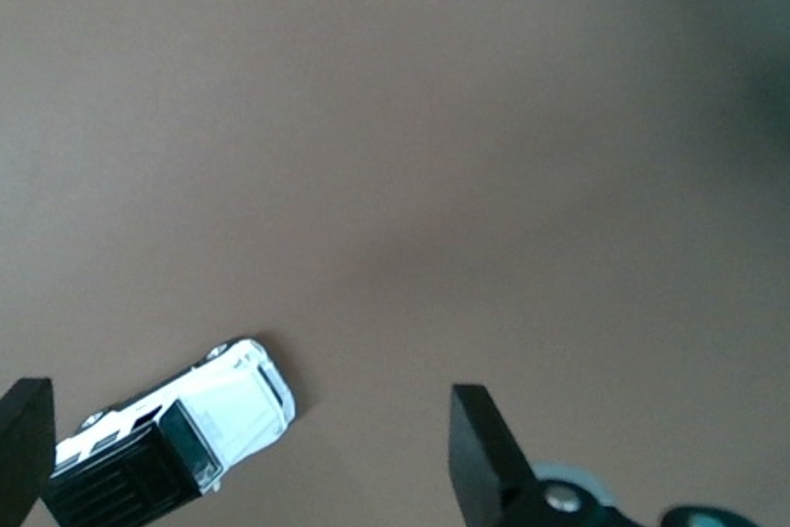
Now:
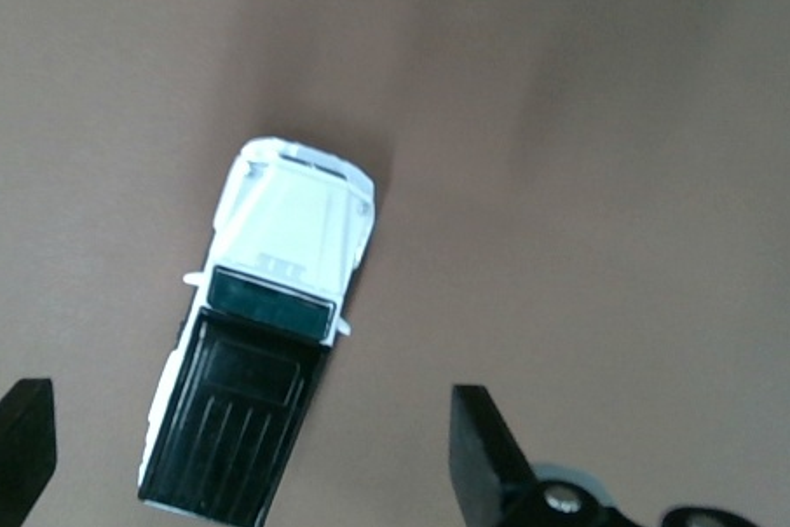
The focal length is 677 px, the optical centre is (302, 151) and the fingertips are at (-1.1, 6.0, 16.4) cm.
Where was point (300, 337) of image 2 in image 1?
[189, 476]
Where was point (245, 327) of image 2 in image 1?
[166, 448]
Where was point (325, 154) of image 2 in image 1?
[281, 381]
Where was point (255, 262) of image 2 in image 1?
[199, 413]
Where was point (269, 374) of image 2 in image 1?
[159, 483]
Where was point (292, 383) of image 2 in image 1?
[167, 497]
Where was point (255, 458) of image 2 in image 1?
[115, 520]
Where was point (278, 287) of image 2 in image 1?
[200, 436]
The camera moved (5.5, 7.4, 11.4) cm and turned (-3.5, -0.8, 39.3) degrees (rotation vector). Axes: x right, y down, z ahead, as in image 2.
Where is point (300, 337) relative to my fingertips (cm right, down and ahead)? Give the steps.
Match in image 1: (189, 476)
Lens distortion: small
Corrected for the turn = (189, 476) rotated by (3.5, 0.8, -39.3) degrees = (412, 424)
Disparity in x = 412 - 300 = 112 px
Pixels from centre = 412 - 302 = 110 px
Depth = (focal length * move right - pixels from centre * move ahead) / disparity = (677 * 5.5 - 110 * 11.4) / 112 = (3723.5 - 1254) / 112 = 2469.5 / 112 = 22.0 cm
Right of the camera = (x - centre x) * depth / focal length = (300 - 302) * 22.0 / 677 = -0.1 cm
Down from the camera = (y - centre y) * depth / focal length = (337 - 151) * 22.0 / 677 = 6.0 cm
Offset = (right, down, depth) - fingertips = (-0.1, 6.0, 22.0) - (-1.1, 6.0, 16.4) = (1.0, 0.0, 5.6) cm
Would the fingertips close on that exact spot? no
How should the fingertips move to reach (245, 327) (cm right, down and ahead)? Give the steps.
Match in image 1: (166, 448)
Lens distortion: small
Corrected for the turn = (166, 448) rotated by (3.5, 0.8, -39.3) degrees = (378, 418)
Disparity in x = 378 - 245 = 133 px
Pixels from centre = 378 - 302 = 76 px
Depth = (focal length * move right - pixels from centre * move ahead) / disparity = (677 * 5.5 - 76 * 11.4) / 133 = (3723.5 - 866.4) / 133 = 2857.1 / 133 = 21.5 cm
Right of the camera = (x - centre x) * depth / focal length = (245 - 302) * 21.5 / 677 = -1.8 cm
Down from the camera = (y - centre y) * depth / focal length = (327 - 151) * 21.5 / 677 = 5.6 cm
Offset = (right, down, depth) - fingertips = (-1.8, 5.6, 21.5) - (-1.1, 6.0, 16.4) = (-0.7, -0.4, 5.1) cm
Would the fingertips close on that exact spot? no
